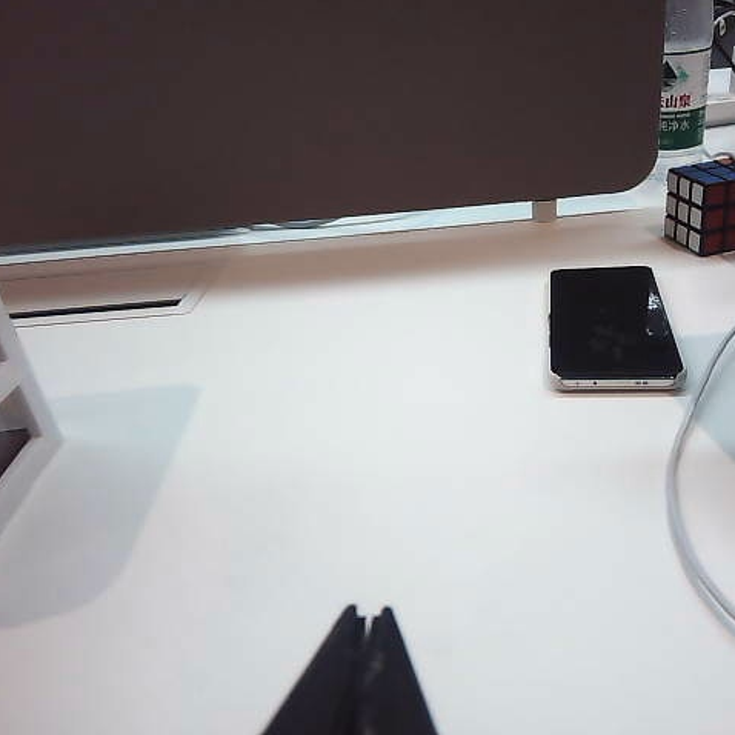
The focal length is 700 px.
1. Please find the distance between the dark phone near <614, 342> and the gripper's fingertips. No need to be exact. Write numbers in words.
Thirty-seven centimetres
